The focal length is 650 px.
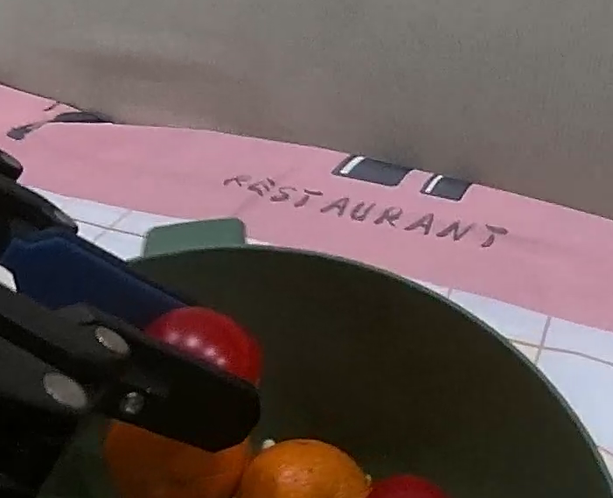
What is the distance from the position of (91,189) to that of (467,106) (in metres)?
0.243

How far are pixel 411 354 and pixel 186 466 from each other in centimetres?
7.5

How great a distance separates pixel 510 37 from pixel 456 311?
10.54 inches

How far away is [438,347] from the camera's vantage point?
0.595 ft

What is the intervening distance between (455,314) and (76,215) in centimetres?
27.9

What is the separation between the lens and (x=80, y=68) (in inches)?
21.46

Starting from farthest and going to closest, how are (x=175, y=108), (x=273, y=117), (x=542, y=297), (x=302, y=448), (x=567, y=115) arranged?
1. (x=175, y=108)
2. (x=273, y=117)
3. (x=567, y=115)
4. (x=542, y=297)
5. (x=302, y=448)

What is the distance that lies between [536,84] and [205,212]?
0.692 feet

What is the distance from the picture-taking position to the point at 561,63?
0.369 metres

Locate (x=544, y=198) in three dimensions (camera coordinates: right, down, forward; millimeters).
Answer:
(146, -35, 392)

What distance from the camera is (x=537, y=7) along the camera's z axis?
1.211ft

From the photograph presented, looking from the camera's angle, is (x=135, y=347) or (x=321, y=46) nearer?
(x=135, y=347)

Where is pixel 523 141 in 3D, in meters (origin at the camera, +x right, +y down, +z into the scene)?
(0.132, -0.070, 0.391)

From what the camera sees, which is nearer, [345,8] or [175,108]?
[345,8]

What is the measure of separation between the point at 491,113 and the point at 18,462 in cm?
37.1

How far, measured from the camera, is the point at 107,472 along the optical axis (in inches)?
8.39

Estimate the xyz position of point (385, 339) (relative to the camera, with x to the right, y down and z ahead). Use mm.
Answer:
(23, 27, 192)

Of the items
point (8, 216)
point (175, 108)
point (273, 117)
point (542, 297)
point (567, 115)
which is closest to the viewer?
point (8, 216)

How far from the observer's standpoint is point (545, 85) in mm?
377

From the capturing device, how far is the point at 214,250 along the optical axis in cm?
19.9

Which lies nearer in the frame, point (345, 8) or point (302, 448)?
point (302, 448)

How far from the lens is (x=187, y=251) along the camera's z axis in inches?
7.83

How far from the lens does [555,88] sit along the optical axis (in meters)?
0.374
